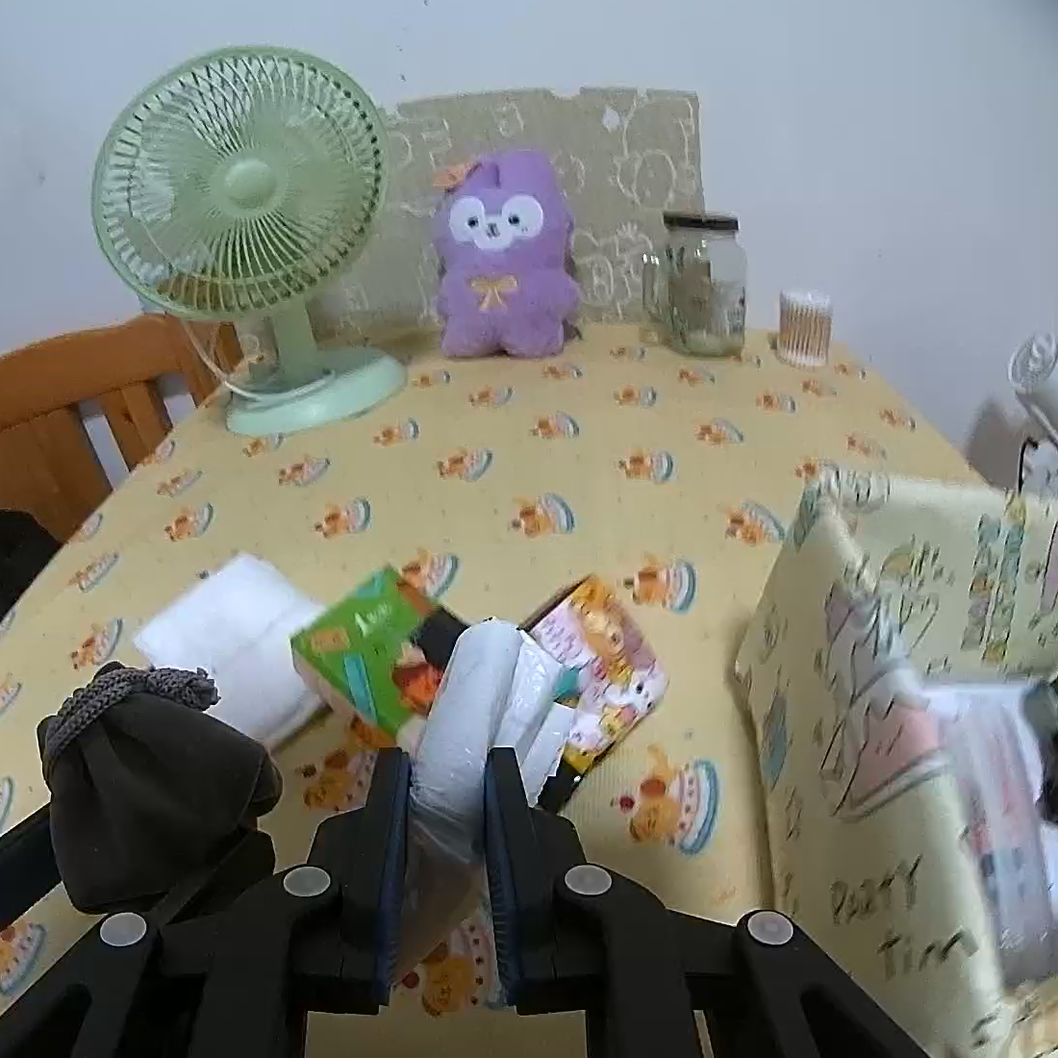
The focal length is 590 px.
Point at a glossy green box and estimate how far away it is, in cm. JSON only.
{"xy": [358, 654], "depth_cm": 20.8}
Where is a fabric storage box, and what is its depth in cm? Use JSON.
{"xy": [815, 688], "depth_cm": 13.0}
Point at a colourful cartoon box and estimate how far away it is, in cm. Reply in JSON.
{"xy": [608, 659], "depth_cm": 19.6}
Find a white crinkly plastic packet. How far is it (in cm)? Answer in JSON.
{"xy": [473, 717], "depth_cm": 12.2}
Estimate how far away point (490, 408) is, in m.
0.44
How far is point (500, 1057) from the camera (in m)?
0.13
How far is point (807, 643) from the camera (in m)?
0.14
